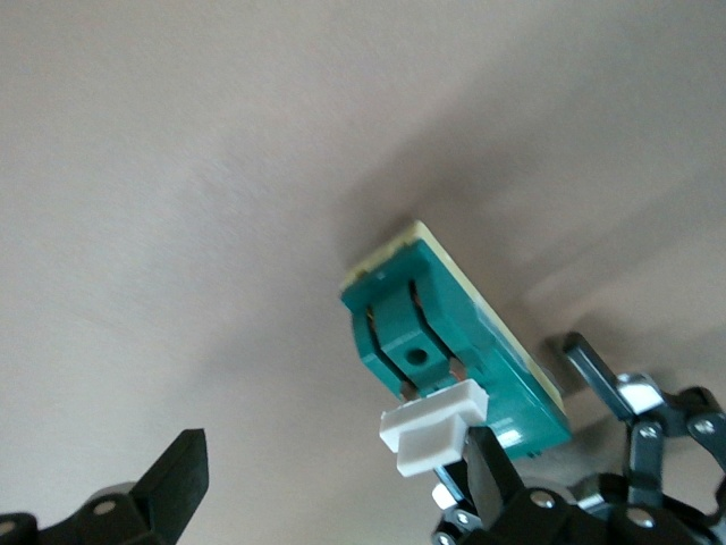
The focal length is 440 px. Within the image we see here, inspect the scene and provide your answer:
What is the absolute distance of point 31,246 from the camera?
0.222m

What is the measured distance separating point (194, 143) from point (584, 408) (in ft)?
0.756

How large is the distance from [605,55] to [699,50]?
0.099 ft

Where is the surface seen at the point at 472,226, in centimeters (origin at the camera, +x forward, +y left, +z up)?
(18.9, -4.6, 2.1)

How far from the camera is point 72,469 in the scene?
1.016 ft

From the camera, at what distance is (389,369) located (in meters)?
0.173

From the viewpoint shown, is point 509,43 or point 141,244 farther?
point 141,244

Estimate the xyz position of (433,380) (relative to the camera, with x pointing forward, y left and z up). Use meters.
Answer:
(0.173, -0.027, -0.042)

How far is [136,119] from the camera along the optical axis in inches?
7.25

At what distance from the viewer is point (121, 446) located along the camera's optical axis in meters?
0.291

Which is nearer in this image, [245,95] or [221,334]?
[245,95]

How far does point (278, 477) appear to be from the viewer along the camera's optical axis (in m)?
0.285

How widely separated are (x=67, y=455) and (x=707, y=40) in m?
0.414

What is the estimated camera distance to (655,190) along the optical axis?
17.3 cm

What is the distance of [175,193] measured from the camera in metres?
0.198

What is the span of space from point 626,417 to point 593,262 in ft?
0.227

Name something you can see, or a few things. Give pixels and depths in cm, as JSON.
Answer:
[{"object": "white lever", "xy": [437, 429], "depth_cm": 16.1}]
